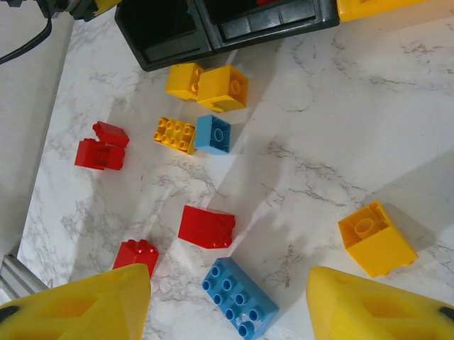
Q: A person facing the same way as the camera: which side of the yellow lego at 376,237 is the long blue lego at 237,297 on for them, right or left?
A: left
Q: Which edge of the image, right or left, should be trimmed inward to remove the red lego at 206,227 while keeping the yellow lego at 376,237?
A: left
